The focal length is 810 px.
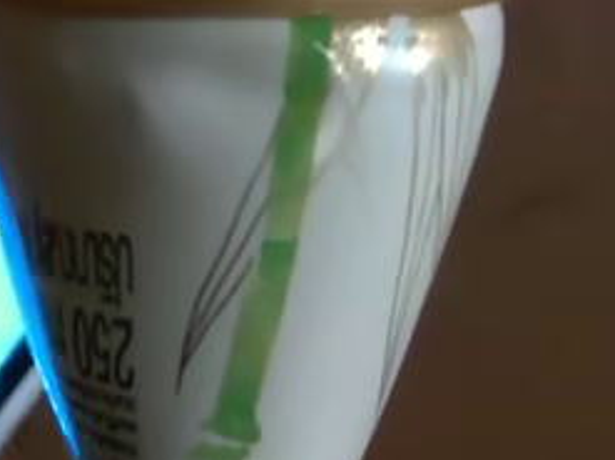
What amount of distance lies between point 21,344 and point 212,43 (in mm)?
125

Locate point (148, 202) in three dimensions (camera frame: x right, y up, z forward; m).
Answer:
(-0.011, 0.002, 0.057)

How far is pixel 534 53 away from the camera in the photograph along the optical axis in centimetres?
20.5

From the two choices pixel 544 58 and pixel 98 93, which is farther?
pixel 544 58

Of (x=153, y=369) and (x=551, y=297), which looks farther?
(x=551, y=297)

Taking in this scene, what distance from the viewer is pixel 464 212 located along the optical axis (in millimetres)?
225

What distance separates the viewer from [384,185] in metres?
0.06

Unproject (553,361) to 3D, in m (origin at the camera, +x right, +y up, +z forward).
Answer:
(0.071, -0.039, 0.243)

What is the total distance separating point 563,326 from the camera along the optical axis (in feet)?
0.78

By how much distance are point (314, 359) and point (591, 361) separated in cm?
19.9

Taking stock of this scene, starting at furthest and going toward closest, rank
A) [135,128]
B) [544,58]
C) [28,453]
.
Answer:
[28,453], [544,58], [135,128]

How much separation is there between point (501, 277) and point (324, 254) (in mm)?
181

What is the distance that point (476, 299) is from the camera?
23.8cm

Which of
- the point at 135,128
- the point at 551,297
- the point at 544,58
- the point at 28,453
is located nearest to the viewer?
the point at 135,128

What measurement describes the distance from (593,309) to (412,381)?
0.06 meters

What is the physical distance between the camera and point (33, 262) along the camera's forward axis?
2.44 inches

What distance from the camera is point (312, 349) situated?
0.204 feet

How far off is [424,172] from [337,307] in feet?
0.04

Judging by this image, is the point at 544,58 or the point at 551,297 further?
the point at 551,297

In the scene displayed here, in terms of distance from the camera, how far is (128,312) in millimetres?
59

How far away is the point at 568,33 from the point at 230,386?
0.549 ft

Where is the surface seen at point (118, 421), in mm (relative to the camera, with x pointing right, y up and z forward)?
(-15, -15, 61)

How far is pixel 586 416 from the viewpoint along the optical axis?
9.86 inches
